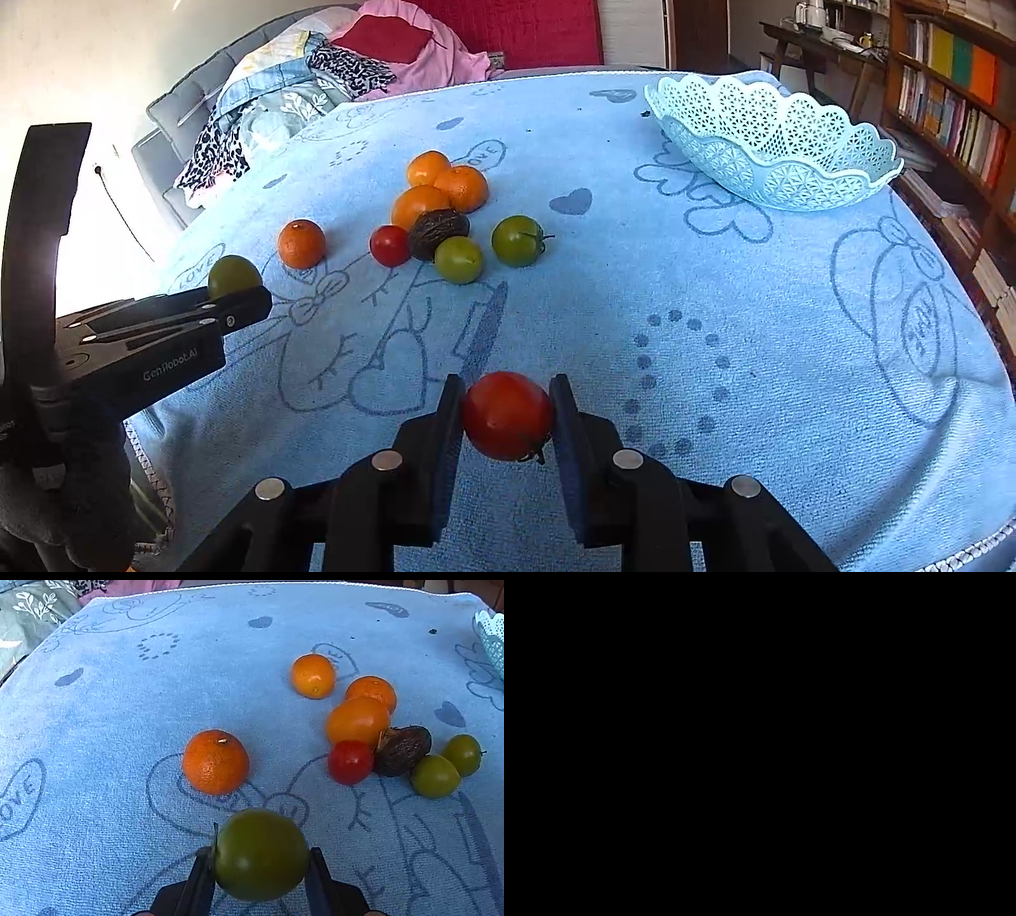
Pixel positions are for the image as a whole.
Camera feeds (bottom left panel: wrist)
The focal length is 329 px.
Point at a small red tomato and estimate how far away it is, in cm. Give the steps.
Position in the image: (349, 762)
Opposite edges: (327, 763), (374, 763)
Size in pixels = 374 - 327 = 47 px
Actual size: about 2.9 cm
Distance = focal length * actual size / size in pixels = 329 * 2.9 / 47 = 20.3 cm
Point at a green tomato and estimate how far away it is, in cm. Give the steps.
Position in the image: (261, 854)
Opposite edges: (216, 853), (309, 858)
Size in pixels = sqrt((309 - 216)^2 + (858 - 853)^2) = 93 px
Actual size: about 3.1 cm
Distance = focal length * actual size / size in pixels = 329 * 3.1 / 93 = 11.0 cm
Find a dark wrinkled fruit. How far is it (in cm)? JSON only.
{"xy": [404, 749], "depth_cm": 18.2}
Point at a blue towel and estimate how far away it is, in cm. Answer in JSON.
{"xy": [93, 796], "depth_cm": 19.3}
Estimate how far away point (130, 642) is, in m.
0.353
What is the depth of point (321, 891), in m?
0.095
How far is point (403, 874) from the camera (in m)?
0.158
